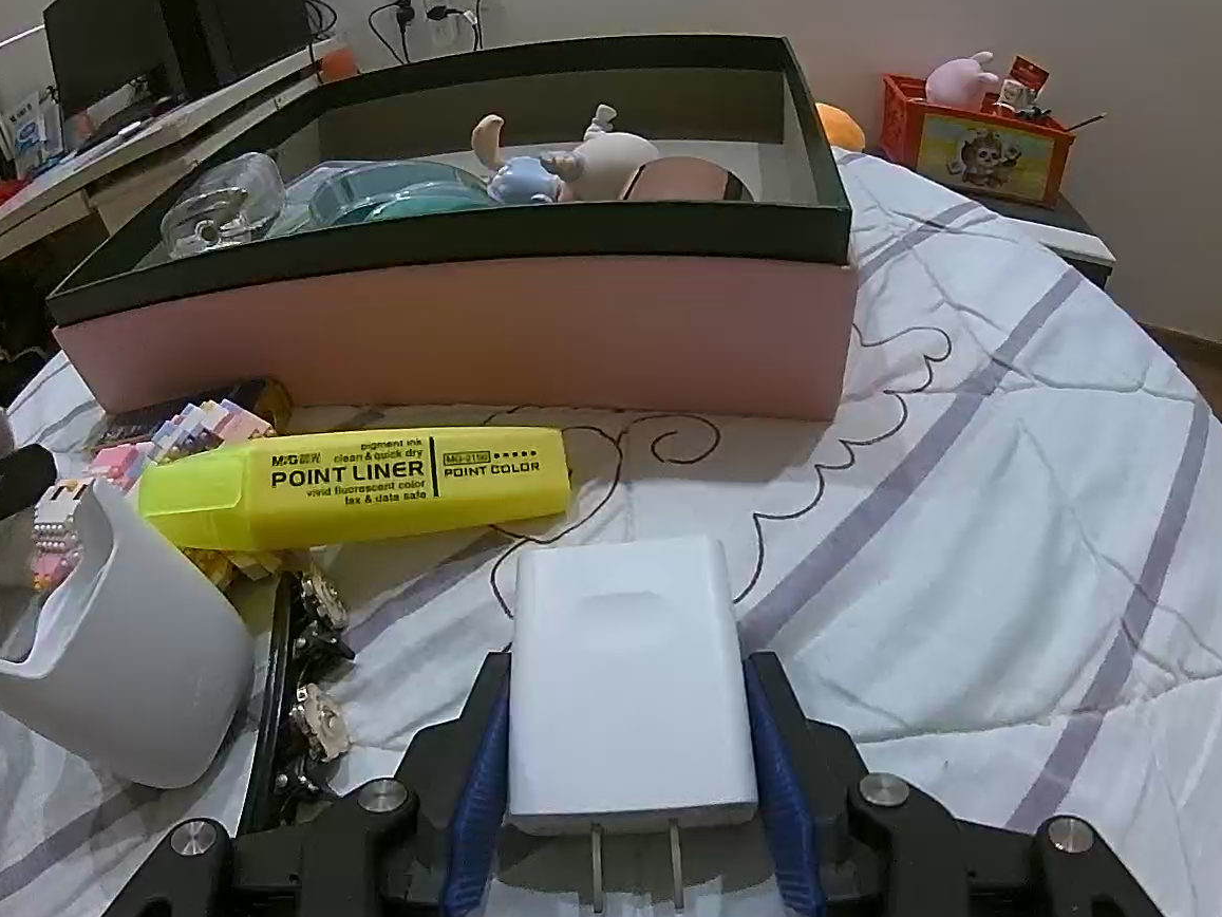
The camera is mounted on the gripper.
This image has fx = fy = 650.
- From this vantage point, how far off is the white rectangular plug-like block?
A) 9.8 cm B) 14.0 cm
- A)
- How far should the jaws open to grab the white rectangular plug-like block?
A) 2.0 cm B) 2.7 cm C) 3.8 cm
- C)
